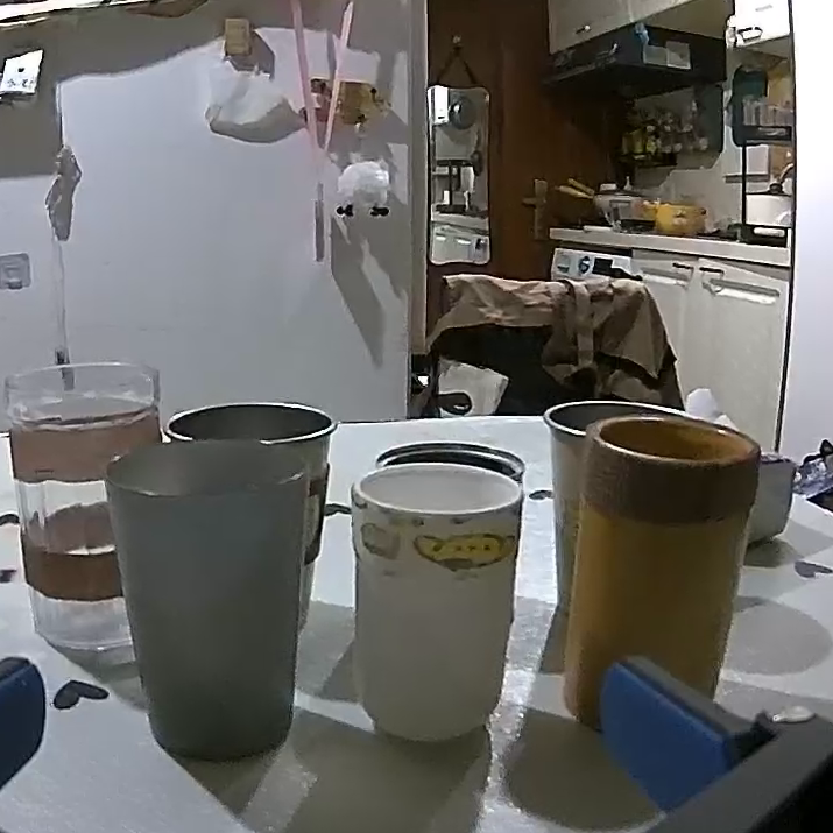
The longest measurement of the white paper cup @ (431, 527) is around eleven centimetres.
